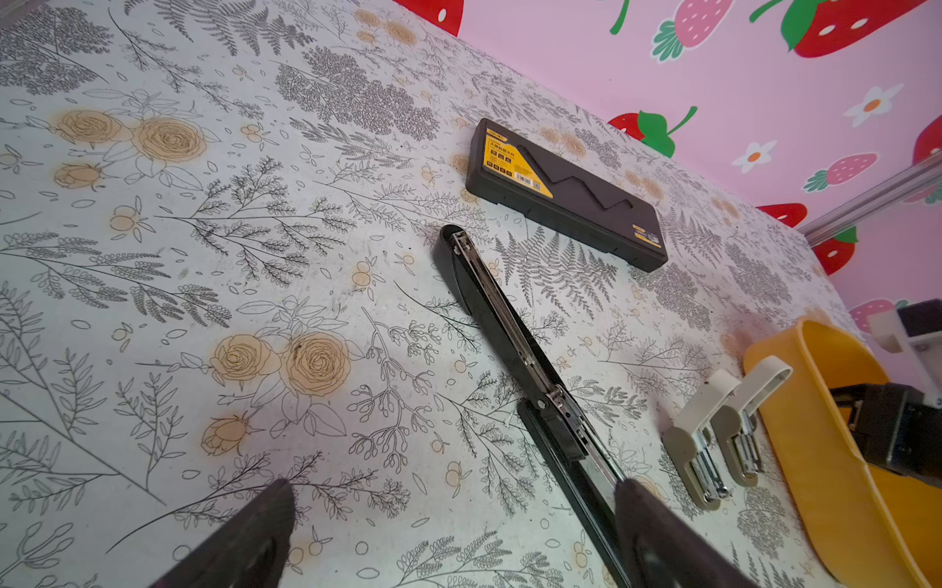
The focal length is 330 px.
How long would the black case at pixel (590,209) be if I held it up to a ruler? Answer in metres. Return JSON.
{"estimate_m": 0.249}
Can you measure the yellow label at pixel (505,160) to the black case at pixel (590,209)? Answer in metres. Return JSON.
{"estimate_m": 0.108}
